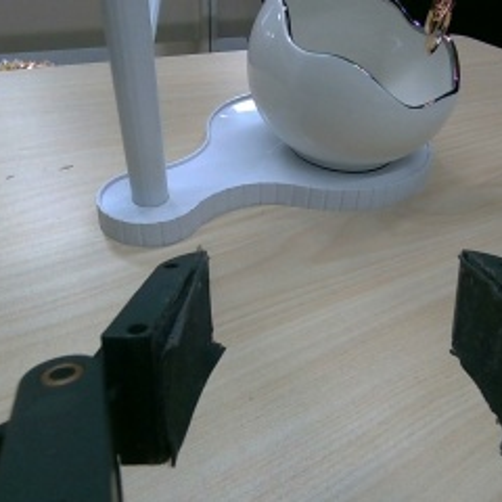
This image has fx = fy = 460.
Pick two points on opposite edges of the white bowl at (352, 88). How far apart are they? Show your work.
Actual size ≈ 12.8 cm
Opposite edges: (249, 85), (457, 85)
Size in the image = 457 − 249 = 208 px
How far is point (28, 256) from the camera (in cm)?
22.8
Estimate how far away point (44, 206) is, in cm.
26.3
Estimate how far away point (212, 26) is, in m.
1.642
